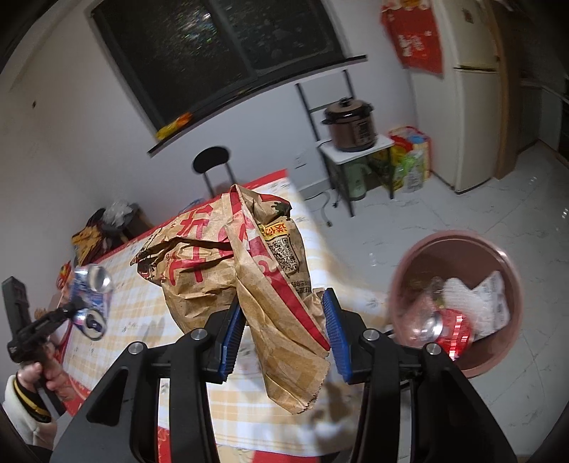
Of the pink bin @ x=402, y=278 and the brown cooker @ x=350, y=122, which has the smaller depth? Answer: pink bin
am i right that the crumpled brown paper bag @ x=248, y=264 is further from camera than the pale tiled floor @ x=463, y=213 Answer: no
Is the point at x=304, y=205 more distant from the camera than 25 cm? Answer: yes
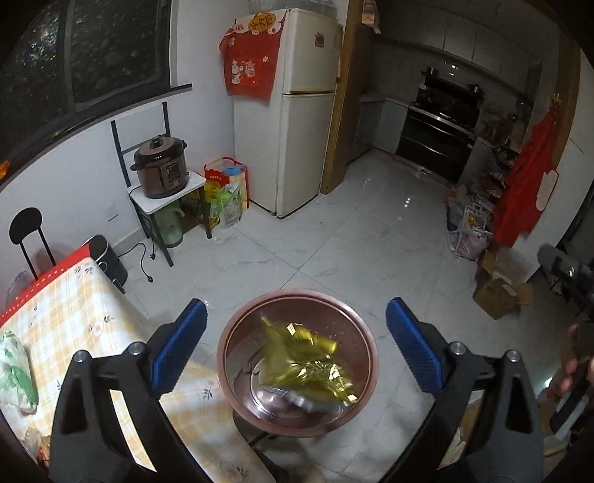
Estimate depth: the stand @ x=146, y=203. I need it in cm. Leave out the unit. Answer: 96.7
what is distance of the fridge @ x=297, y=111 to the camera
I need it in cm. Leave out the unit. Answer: 112.1
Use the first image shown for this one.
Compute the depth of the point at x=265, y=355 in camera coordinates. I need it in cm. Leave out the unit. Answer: 9.5
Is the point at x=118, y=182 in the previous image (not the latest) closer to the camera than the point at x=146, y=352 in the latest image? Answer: no
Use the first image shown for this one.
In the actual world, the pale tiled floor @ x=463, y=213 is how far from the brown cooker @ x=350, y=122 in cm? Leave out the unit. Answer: 91.5
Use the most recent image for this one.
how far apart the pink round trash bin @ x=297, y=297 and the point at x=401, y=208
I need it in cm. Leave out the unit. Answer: 179.5
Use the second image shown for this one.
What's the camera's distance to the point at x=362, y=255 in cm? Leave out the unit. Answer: 144.2
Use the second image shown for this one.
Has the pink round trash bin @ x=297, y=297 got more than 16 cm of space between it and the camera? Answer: yes
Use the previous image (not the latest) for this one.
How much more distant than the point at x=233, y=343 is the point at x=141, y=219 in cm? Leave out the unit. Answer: 130.7
